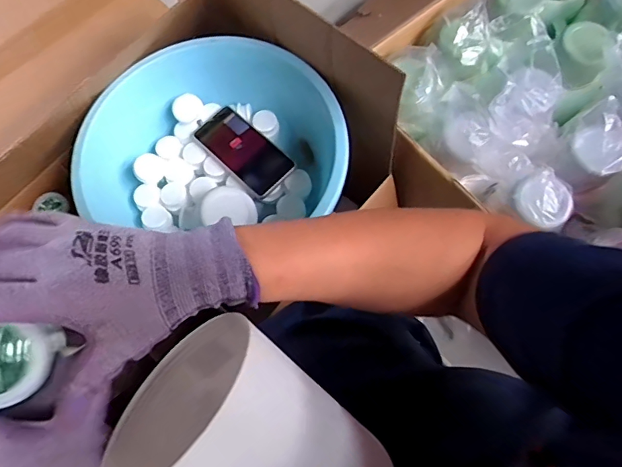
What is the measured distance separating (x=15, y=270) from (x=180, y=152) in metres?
0.490

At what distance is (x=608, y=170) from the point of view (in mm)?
714

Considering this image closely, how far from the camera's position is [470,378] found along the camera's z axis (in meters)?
0.462

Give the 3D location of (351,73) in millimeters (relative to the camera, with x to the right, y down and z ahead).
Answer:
(53, -208, 614)

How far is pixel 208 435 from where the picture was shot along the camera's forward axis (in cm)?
25.7

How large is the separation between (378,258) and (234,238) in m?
0.101

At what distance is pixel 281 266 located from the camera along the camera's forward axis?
0.320 m

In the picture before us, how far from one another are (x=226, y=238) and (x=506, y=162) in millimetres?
490

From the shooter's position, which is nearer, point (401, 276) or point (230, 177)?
point (401, 276)

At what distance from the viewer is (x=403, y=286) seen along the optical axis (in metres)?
0.335

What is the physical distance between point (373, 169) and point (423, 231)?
430mm

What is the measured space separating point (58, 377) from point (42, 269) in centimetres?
7.8

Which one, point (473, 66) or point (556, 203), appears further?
point (473, 66)

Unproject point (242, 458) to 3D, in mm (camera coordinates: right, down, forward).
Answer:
(-38, 124, 260)

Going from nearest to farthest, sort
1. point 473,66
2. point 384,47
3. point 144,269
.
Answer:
point 144,269, point 473,66, point 384,47

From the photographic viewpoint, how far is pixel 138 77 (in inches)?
27.10

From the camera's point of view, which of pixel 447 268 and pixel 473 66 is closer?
pixel 447 268

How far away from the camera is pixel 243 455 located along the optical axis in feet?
0.852

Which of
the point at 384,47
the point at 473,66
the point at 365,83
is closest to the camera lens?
the point at 365,83

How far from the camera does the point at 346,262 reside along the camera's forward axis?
12.95 inches

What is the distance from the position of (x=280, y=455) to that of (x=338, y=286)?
11.6cm

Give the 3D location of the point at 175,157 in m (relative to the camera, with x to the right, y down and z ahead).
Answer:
(-0.213, -0.118, 0.735)

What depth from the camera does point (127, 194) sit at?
0.715 metres
